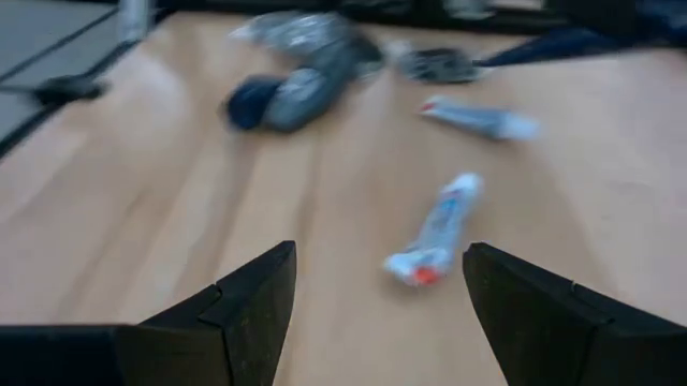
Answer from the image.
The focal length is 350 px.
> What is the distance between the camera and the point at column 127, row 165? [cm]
25.8cm
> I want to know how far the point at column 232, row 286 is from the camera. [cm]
7.4cm
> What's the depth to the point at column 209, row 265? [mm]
202mm
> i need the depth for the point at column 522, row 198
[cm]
25.8cm
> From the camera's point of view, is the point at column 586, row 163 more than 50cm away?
No
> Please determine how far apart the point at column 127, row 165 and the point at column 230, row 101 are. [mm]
90mm
